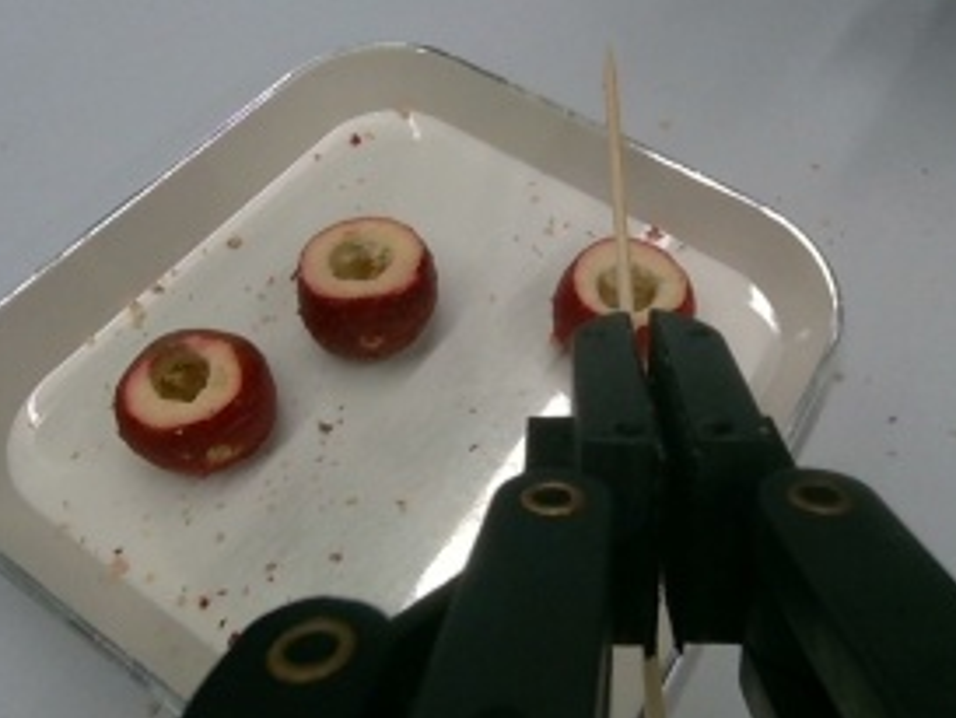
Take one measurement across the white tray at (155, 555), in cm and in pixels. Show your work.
Actual size ≈ 15.2 cm
Opposite edges: (29, 591), (604, 138)
Size in the image = √((604 − 29)² + (591 − 138)²) = 732 px
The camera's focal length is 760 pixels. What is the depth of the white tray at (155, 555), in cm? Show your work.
Depth = focal length × actual size ÷ size in the image = 760 × 15.2 ÷ 732 = 15.8 cm
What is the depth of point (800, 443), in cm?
17.0
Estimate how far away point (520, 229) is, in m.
0.193
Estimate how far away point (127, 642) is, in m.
0.126
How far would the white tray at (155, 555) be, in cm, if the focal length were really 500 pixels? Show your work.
Depth = focal length × actual size ÷ size in the image = 500 × 15.2 ÷ 732 = 10.4 cm
